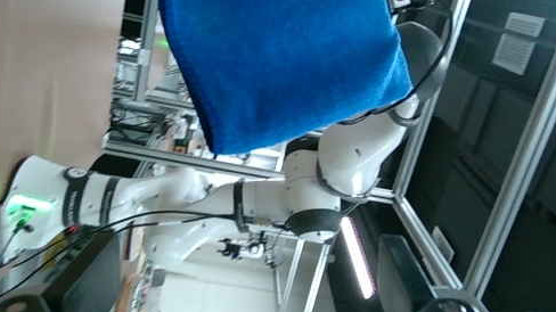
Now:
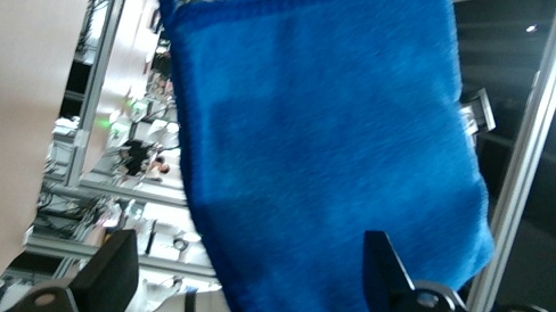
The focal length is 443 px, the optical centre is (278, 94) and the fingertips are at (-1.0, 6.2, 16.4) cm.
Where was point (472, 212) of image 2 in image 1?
[382, 56]
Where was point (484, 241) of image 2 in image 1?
[396, 81]
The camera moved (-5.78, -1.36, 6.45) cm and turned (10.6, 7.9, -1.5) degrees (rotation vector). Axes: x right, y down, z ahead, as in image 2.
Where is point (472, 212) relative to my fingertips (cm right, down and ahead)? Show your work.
Same point in image 1: (382, 56)
Lens distortion: small
With the camera's turn undone = (382, 56) rotated by (-10.6, -7.9, 1.5) degrees = (319, 140)
Parallax in x = 319 - 472 = -153 px
Pixels from centre = 319 - 278 = 41 px
Depth = (focal length × move right - pixels from centre × move ahead) / parallax = (443 × (-5.78) - 41 × 6.45) / (-153) = (-2560.54 - 264.45) / (-153) = -2824.99 / (-153) = 18.5 cm
Right of the camera = (x - centre x) × depth / focal length = (472 - 278) × 18.5 / 443 = 8.1 cm
Down from the camera = (y - centre y) × depth / focal length = (212 - 94) × 18.5 / 443 = 4.9 cm
Offset = (right, down, depth) - fingertips = (8.1, 4.9, 18.5) - (-1.0, 6.2, 16.4) = (9.1, -1.3, 2.1) cm
Is that point where the fingertips would close? no
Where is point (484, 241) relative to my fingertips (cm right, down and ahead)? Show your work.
Same point in image 1: (396, 81)
Lens distortion: small
With the camera's turn undone = (396, 81) rotated by (-10.6, -7.9, 1.5) degrees = (333, 165)
Parallax in x = 333 - 484 = -151 px
Pixels from centre = 333 - 278 = 55 px
Depth = (focal length × move right - pixels from centre × move ahead) / parallax = (443 × (-5.78) - 55 × 6.45) / (-151) = (-2560.54 - 354.75) / (-151) = -2915.29 / (-151) = 19.3 cm
Right of the camera ≈ 9.1 cm
Down from the camera ≈ 6.5 cm
Offset = (right, down, depth) - fingertips = (9.1, 6.5, 19.3) - (-1.0, 6.2, 16.4) = (10.1, 0.3, 2.9) cm
Is that point where the fingertips would close? no
